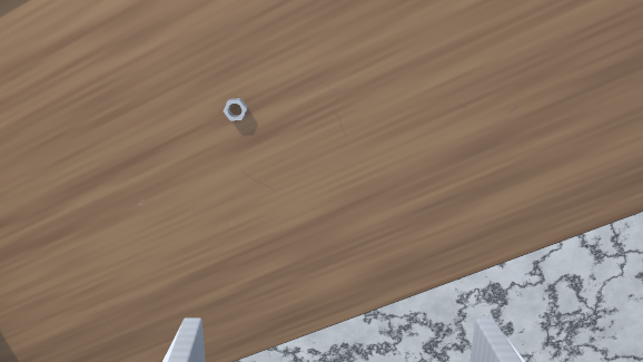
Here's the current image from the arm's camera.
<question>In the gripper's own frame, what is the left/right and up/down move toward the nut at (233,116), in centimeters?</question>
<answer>4.3 to the left; 5.5 up</answer>
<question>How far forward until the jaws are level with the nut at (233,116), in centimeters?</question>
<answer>9.6</answer>
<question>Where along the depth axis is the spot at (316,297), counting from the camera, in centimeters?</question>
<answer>25.2</answer>
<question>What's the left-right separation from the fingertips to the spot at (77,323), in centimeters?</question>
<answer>13.8 to the left</answer>
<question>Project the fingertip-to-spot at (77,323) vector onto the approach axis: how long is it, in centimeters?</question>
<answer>10.4</answer>
